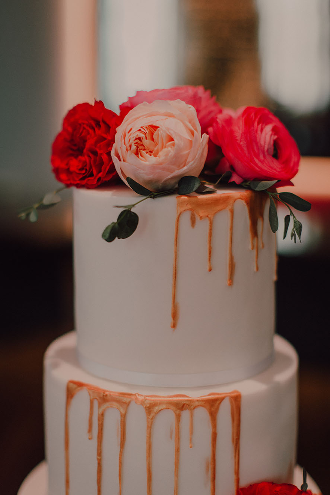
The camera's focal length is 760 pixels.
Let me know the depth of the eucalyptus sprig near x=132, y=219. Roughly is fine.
55 centimetres
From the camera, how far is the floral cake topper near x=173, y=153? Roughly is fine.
53 centimetres
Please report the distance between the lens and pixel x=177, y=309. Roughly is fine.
56 centimetres
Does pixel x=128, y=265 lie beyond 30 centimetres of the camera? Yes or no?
yes
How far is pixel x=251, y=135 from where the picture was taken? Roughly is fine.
56 centimetres
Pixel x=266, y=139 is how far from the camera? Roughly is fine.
57 centimetres
